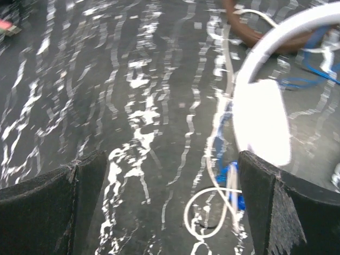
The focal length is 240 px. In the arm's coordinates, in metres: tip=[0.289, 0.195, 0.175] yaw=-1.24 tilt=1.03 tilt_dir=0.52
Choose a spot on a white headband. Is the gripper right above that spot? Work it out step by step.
White headband: at (299, 28)
Where the gripper would land: (213, 156)
Offset right in the image ≈ 0.103 m
Offset up in the image ≈ 0.127 m
Image right, in the arm's axes = (cos(yaw), sin(yaw)) = (cos(-1.24), sin(-1.24)) = (0.325, -0.946)
Image up, in the arm's axes = (-sin(yaw), cos(yaw)) = (0.946, 0.325)
Move = offset right · image right + offset up · image up = 0.103 · (0.325, -0.946) + 0.127 · (0.946, 0.325) = (0.154, -0.056) m
Goal = tip + move = (0.289, 0.195) + (0.154, -0.056) = (0.443, 0.139) m
Distance to move = √(0.154² + (-0.056)²) = 0.164 m
Lined up (within 0.02 m)? 0.164 ≥ 0.02, so no
